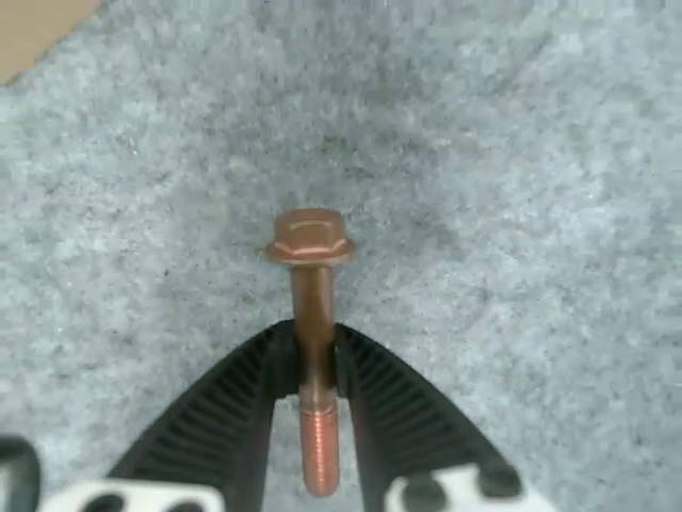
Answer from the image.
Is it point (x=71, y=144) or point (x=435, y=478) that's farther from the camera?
point (x=71, y=144)
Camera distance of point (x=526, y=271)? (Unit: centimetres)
12.6
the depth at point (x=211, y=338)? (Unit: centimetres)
12.2
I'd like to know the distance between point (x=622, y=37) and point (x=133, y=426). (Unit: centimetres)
15.2
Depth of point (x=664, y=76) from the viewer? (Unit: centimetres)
11.4
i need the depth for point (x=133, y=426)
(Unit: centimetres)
12.8
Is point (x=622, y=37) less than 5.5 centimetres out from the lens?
no
